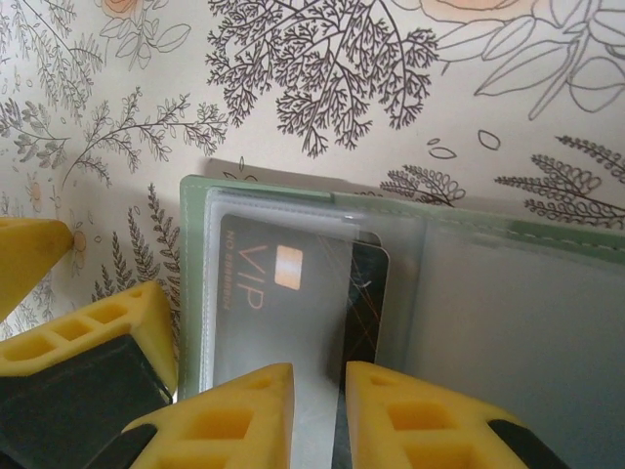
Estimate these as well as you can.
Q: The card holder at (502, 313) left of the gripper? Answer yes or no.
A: no
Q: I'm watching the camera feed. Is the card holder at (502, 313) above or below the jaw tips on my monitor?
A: above
